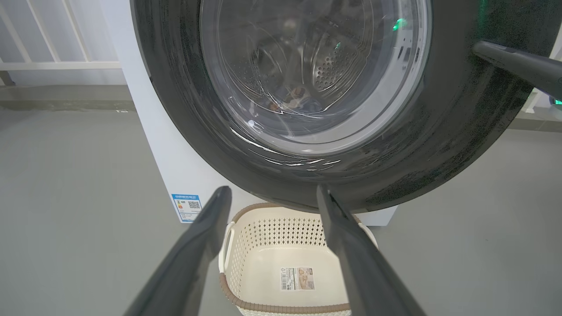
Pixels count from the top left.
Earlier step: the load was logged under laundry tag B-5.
- Is the steel drum near (333, 66) out past 90 cm from the camera? Write 1 for yes and 0 for no.
= 0
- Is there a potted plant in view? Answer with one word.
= No
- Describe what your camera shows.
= A white front-loading washing machine with a large dark round front stands on a grey floor, with a cream basket below it and two dark gripper fingers in the foreground.
- Does the point at (44, 249) appear deeper in the image than the point at (49, 298)? Write 1 for yes and 0 for no.
= 1
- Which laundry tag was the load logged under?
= Tag B-5
- Is distance camera to the point at (83, 261) smaller than 30 cm? Write 1 for yes and 0 for no.
= 0
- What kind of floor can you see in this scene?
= The floor is smooth, plain and grey.
